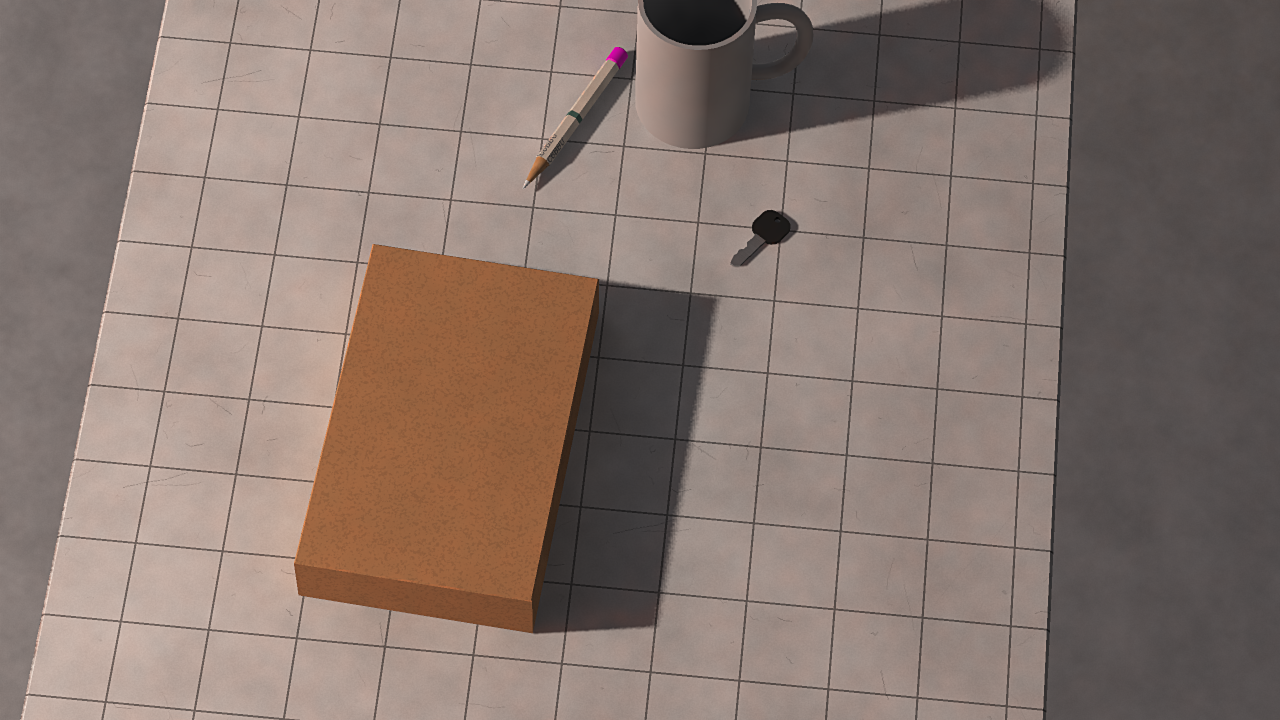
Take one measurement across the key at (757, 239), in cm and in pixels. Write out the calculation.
Actual span ≈ 4.4 cm
Edge pixels: (732, 265), (781, 216)
Apparent span = √((781 − 732)² + (265 − 216)²) = 69 px
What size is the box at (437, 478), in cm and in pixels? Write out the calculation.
Actual span ≈ 21.7 cm
Edge pixels: (410, 613), (483, 261)
Apparent span = √((483 − 410)² + (613 − 261)²) = 359 px
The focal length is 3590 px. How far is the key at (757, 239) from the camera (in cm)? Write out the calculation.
Depth = focal length × actual span ÷ apparent span = 3590 × 4.4 ÷ 69 = 228.9 cm
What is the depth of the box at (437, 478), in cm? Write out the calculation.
Depth = focal length × actual span ÷ apparent span = 3590 × 21.7 ÷ 359 = 217.0 cm
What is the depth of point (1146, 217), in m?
3.05
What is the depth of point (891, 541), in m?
2.05
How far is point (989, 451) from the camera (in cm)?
208.1
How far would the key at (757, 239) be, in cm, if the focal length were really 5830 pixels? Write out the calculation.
Depth = focal length × actual span ÷ apparent span = 5830 × 4.4 ÷ 69 = 371.8 cm
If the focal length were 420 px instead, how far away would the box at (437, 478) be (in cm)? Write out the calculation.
Depth = focal length × actual span ÷ apparent span = 420 × 21.7 ÷ 359 = 25.4 cm
